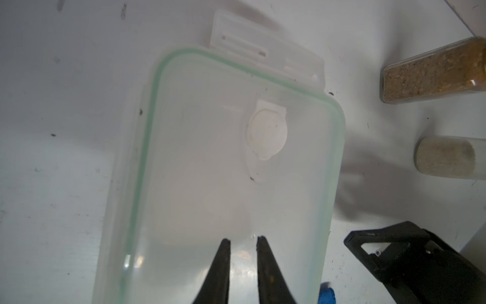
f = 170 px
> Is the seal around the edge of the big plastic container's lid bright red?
No, the seal around the lid's edge is pale green.
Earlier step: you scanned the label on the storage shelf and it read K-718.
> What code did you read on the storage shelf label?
K-718
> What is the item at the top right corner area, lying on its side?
A clear jar of brown granules
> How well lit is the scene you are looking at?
Rather dim, with soft shadows
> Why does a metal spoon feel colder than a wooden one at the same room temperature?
Metal conducts heat away from your hand faster than wood does.
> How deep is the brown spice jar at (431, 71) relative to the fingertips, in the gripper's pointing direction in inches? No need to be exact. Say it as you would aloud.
Six inches
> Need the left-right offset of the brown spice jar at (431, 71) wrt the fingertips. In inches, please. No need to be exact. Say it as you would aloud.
Nine inches right
